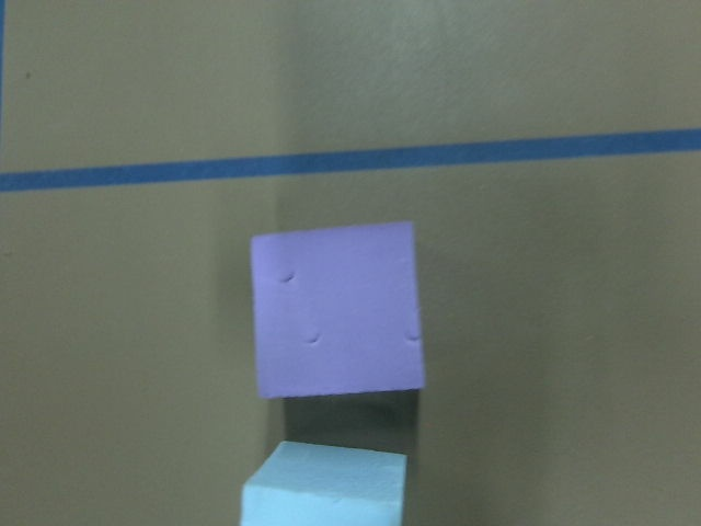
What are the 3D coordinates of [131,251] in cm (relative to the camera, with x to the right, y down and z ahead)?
(-11.2, -0.5, 25.9)

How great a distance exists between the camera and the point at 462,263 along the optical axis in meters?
0.239

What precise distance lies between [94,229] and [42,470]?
126mm

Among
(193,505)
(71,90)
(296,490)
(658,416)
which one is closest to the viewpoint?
(296,490)

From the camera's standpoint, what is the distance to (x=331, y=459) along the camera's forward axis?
8.61 inches

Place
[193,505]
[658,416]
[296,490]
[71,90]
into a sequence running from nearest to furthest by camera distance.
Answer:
[296,490] < [658,416] < [193,505] < [71,90]

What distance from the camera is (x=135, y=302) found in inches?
10.13

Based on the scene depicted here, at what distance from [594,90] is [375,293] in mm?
150

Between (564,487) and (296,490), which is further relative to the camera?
(564,487)

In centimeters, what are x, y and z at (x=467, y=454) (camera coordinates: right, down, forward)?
(5.4, 8.9, 23.3)

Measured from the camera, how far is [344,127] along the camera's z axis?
25.0 centimetres

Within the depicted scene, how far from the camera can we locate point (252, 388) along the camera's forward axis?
247 millimetres

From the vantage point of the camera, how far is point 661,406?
0.225m

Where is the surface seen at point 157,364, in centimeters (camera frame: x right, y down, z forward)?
(-9.7, 5.2, 25.4)

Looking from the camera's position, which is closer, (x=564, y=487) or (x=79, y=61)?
(x=564, y=487)

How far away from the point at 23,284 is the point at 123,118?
10.2cm

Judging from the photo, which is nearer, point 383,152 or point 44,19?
point 383,152

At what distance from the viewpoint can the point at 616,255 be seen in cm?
23.1

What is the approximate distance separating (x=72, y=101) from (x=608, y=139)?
0.271 m

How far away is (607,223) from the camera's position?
232mm

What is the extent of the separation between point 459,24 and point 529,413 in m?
0.188

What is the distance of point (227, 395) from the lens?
249 mm

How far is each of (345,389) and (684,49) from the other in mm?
219
